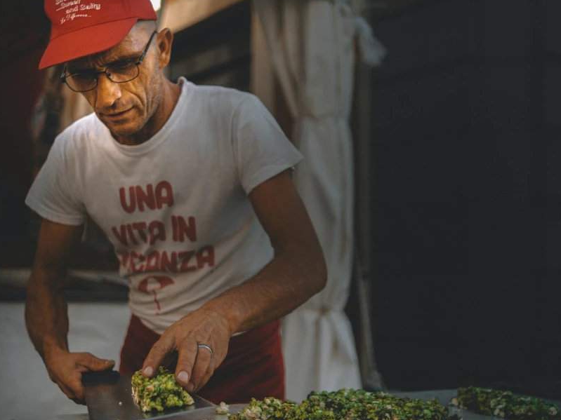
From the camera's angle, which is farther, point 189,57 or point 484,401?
point 189,57

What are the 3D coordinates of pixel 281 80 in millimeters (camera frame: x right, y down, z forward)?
(6, -573, 2936)

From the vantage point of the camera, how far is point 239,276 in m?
1.85

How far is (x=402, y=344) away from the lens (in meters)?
4.28

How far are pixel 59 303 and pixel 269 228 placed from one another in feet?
2.41

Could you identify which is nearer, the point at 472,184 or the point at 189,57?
the point at 189,57

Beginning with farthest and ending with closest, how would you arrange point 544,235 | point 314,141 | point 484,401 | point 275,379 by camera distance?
1. point 544,235
2. point 314,141
3. point 275,379
4. point 484,401

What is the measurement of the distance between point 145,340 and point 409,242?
2.67m

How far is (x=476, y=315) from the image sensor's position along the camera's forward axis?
3887 mm

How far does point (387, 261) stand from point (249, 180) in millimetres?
2817

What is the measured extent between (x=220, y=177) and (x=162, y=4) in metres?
1.87

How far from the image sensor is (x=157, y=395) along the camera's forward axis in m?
1.30

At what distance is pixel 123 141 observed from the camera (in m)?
1.81

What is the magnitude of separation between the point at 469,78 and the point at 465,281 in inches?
47.4

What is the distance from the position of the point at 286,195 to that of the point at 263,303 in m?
0.29

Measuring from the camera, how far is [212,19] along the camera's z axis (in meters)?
3.32

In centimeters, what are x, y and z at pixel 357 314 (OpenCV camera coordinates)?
(36, 48, 307)

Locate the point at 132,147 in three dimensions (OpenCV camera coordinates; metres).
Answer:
(-0.40, -0.17, 1.78)

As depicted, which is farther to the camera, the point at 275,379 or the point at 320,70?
the point at 320,70

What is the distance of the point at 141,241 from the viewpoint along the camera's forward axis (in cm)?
183

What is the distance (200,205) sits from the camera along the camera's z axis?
5.85 ft

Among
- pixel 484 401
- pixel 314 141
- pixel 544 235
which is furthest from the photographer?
pixel 544 235

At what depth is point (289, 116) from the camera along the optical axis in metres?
3.13
